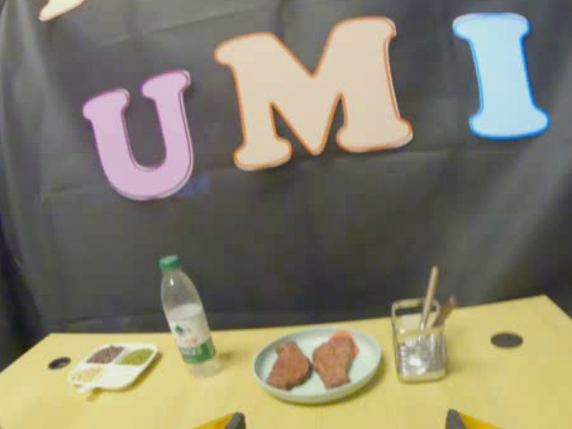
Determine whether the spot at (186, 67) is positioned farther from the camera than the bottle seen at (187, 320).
yes
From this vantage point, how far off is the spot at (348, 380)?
Estimated at 56.1 cm.
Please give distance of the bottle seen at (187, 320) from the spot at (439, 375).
Just about 40.9 cm.
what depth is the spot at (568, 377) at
47.3 cm, roughly.
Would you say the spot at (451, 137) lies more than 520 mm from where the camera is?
yes
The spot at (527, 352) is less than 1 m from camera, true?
yes
